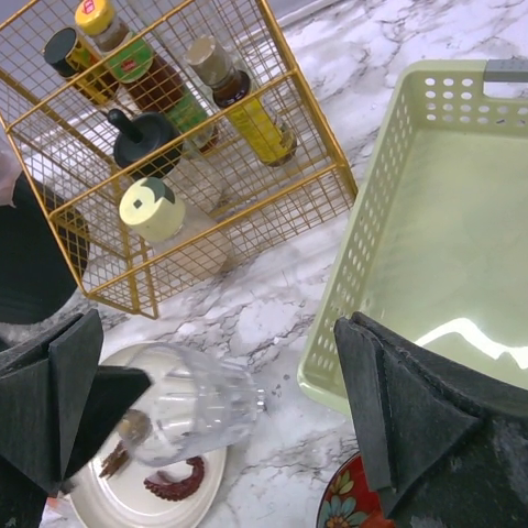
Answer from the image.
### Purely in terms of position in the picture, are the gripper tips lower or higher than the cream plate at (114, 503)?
higher

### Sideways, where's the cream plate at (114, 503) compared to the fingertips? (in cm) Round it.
12 cm left

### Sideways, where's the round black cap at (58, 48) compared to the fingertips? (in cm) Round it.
15 cm left

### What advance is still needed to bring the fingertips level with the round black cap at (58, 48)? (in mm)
311 mm

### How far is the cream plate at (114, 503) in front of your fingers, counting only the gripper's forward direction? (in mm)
17 mm

